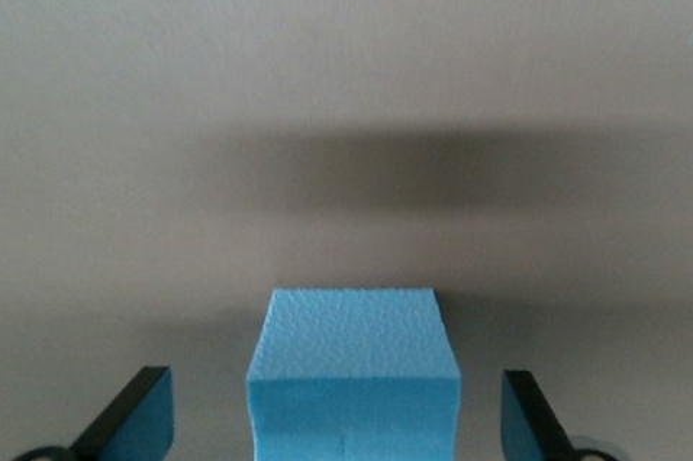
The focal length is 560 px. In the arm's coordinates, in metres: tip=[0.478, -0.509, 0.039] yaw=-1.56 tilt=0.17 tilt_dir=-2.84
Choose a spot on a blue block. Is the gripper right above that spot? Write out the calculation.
Blue block: at (353, 409)
Spot straight below the gripper: (338, 381)
Gap right in the picture ~ 0.004 m
Gap up in the picture ~ 0.002 m
Picture right, in the arm's axes = (cos(yaw), sin(yaw)) = (cos(-1.56), sin(-1.56)) = (0.011, -1.000)
Picture up, in the arm's axes = (-sin(yaw), cos(yaw)) = (1.000, 0.011)
Move = gap right * picture right + gap up * picture up = 0.004 * (0.011, -1.000) + 0.002 * (1.000, 0.011) = (0.002, -0.004) m
Target = tip + move = (0.478, -0.509) + (0.002, -0.004) = (0.480, -0.513) m
Length of the move = sqrt(0.002**2 + (-0.004)**2) = 0.004 m
Lined up (within 0.02 m)? 0.004 < 0.02, so yes
